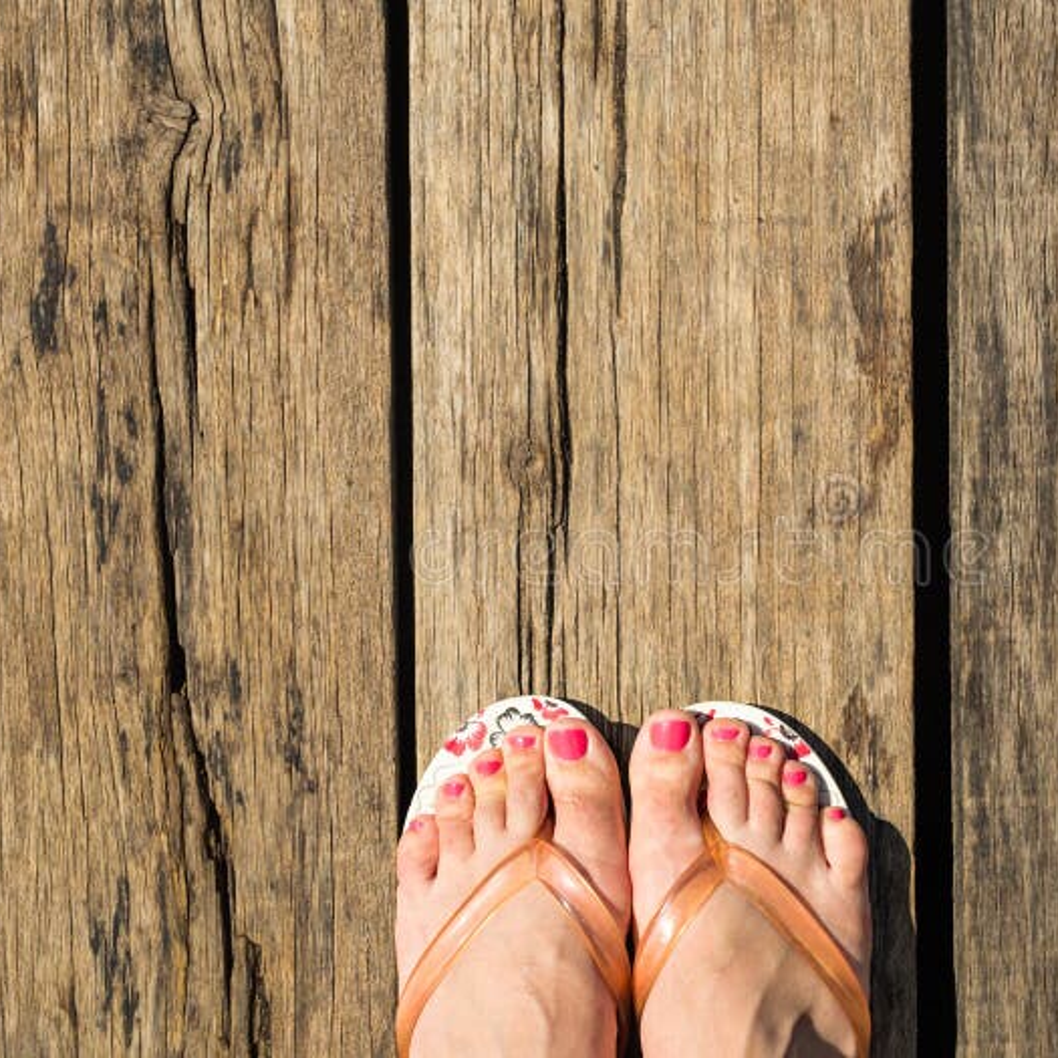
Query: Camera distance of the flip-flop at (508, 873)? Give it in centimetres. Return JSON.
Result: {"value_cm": 54.9}
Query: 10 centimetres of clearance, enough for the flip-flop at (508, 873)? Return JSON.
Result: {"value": true}
